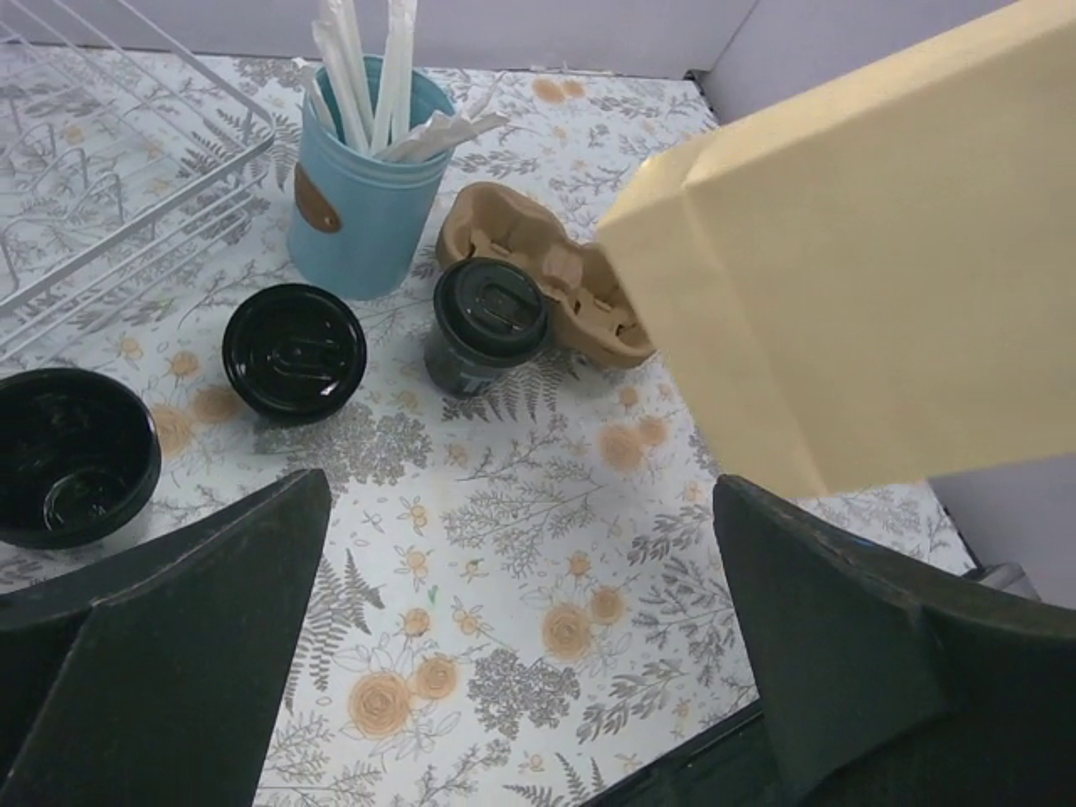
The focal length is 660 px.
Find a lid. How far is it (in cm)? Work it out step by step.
Location: (293, 340)
Edges: (224, 353), (365, 353)
Size in the image = 365 - 224 = 141 px
Real size ≈ 8.8 cm
Distance from the camera = focal length · real size / size in the image = 660 · 8.8 / 141 = 41.2 cm
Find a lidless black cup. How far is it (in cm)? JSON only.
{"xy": [79, 449], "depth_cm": 37.9}
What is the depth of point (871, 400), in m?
0.348
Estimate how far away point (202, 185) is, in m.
0.420
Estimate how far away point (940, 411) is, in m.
0.339
